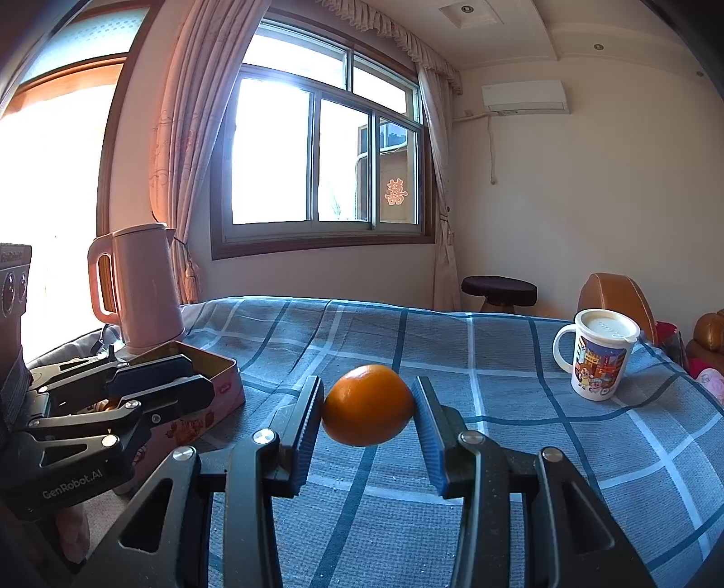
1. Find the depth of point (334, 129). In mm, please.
1510 mm
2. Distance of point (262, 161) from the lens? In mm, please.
1239 mm
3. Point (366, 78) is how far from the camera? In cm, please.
160.0 cm
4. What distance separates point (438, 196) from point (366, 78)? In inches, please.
46.5 in
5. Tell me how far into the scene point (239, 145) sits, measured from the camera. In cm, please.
111.3 cm
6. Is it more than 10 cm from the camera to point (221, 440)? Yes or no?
yes
